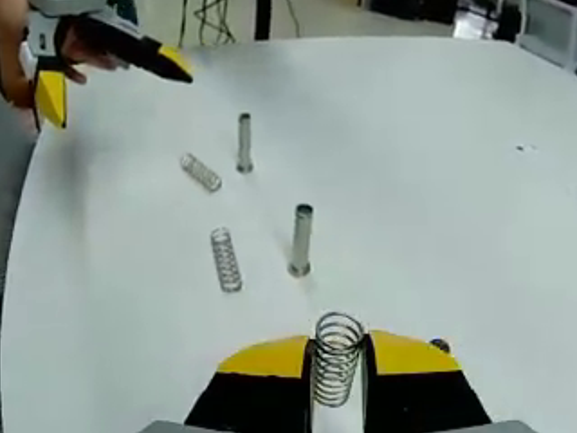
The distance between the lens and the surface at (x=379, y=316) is 25.3 centimetres.
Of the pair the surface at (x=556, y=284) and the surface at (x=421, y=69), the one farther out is the surface at (x=421, y=69).
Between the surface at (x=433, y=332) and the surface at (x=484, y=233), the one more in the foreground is the surface at (x=433, y=332).
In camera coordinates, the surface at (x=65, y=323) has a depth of 22.7 centimetres.
